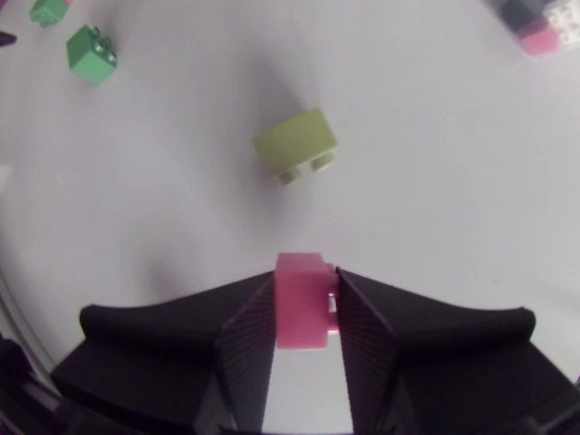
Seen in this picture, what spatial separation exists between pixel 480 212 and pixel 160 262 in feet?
0.632

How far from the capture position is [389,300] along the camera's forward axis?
6.3 cm

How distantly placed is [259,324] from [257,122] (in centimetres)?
10.4

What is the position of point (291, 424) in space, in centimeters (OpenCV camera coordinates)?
(-0.2, 14.5, 15.2)

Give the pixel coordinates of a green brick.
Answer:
(91, 54)

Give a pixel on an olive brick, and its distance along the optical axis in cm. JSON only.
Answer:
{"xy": [296, 145], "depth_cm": 10.8}

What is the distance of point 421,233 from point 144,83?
0.615 feet

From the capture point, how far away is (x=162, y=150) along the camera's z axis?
14.1 centimetres

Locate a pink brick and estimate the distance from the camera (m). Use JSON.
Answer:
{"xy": [301, 317], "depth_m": 0.096}

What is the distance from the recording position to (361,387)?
0.203 feet

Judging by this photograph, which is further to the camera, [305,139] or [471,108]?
[471,108]

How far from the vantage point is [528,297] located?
14.2 centimetres

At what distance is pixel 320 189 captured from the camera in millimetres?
140

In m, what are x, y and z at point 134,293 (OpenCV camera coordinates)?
(-0.097, 0.048, 0.147)

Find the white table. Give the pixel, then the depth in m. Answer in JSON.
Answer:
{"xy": [480, 181], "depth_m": 0.137}

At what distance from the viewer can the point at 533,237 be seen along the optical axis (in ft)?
0.453

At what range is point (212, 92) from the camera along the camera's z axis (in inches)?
5.43

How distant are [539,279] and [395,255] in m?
0.133

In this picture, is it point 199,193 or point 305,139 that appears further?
point 199,193

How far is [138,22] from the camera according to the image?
5.32 inches
